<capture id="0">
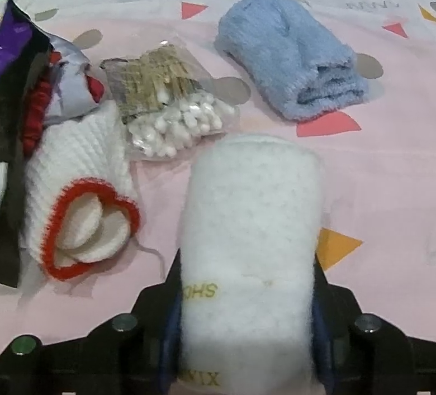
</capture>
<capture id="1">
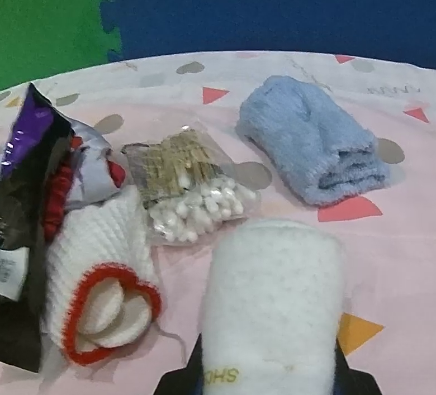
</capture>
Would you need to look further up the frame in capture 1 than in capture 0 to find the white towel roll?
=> no
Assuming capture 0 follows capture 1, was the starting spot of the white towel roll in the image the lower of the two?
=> yes
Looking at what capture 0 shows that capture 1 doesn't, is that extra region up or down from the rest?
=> down
